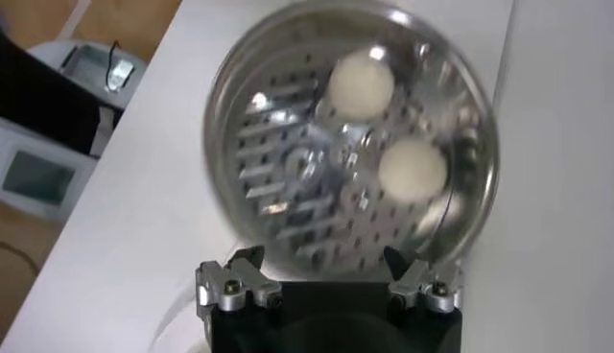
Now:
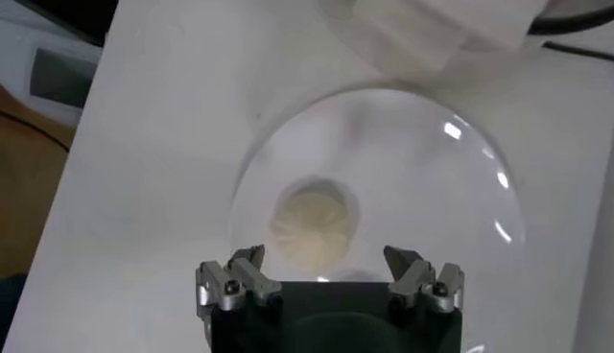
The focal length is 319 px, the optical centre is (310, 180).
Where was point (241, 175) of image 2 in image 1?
[156, 333]
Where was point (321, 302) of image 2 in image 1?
on the gripper
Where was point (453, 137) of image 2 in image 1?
hidden
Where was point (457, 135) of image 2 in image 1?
hidden
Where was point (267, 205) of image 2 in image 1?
out of view
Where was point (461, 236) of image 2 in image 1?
out of view
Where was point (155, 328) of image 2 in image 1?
out of view
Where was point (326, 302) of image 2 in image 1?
on the gripper
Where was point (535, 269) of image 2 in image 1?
out of view
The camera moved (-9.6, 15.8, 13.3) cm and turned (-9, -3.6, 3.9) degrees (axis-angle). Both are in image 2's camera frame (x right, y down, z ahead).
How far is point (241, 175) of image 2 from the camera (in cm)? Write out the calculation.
Same point in image 1: (156, 333)
Lens distortion: small
Corrected for the turn = (156, 333) rotated by (9, 3.6, -3.9) degrees = (196, 281)
Parallax in y = 281 - 175 = 106 px
Pixels from centre = 281 - 180 = 101 px
Depth = (focal length * move down - pixels from centre * move ahead) / parallax = (319 * 15.8 - 101 * 13.3) / 106 = (5040.2 - 1343.3) / 106 = 3696.9 / 106 = 34.9 cm
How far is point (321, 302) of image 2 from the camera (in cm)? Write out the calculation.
Same point in image 1: it moves with the camera, so can't triangulate
Depth by eye: about 15.1 cm
